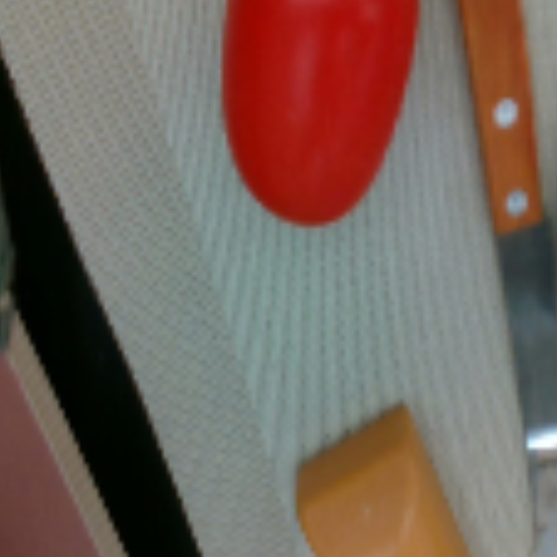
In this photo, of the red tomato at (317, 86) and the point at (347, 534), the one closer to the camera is the red tomato at (317, 86).
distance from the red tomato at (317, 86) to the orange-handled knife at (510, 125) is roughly 6.6 cm
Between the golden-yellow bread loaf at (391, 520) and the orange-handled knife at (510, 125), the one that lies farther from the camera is the golden-yellow bread loaf.
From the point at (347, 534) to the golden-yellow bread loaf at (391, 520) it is 1.6 cm.
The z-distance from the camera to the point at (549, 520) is 24.6 cm.
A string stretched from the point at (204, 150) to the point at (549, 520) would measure 17.9 cm.
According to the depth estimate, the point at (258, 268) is 20.3 cm from the camera.
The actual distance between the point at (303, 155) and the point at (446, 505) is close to 12.5 cm.
